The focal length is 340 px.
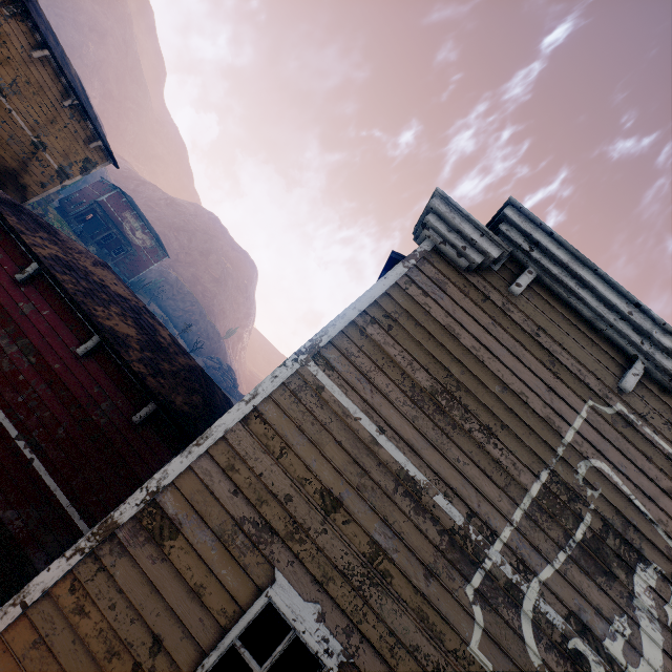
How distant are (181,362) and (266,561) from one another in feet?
19.2

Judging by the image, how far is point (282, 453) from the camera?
371cm

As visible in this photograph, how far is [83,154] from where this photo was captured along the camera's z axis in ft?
46.7

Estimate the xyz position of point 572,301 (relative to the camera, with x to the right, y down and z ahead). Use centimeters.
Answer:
(341, -49, 484)

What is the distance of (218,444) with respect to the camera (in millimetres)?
3645

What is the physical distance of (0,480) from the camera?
5668 mm

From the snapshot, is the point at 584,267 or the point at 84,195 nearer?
the point at 584,267

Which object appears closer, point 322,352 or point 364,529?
point 364,529

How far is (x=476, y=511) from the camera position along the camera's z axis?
377 cm

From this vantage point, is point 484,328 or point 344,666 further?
point 484,328

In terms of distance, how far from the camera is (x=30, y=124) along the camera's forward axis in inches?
482

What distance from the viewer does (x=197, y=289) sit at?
74250mm

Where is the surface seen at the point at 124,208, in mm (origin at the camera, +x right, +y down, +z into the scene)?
(-26230, -15816, 41656)

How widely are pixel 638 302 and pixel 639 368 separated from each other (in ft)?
2.94

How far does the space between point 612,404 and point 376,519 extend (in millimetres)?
3511

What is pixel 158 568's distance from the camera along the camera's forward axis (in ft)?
10.5

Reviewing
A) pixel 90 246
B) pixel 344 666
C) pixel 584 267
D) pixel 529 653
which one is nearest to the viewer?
pixel 344 666

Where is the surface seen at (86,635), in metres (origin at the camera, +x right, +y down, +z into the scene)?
(-2.20, 2.64, 2.96)

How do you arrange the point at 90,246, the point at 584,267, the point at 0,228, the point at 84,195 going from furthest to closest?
the point at 84,195
the point at 90,246
the point at 0,228
the point at 584,267

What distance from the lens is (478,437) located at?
406 cm

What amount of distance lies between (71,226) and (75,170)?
28.1 m

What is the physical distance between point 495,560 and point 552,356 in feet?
8.76

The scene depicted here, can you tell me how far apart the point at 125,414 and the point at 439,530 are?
5728mm
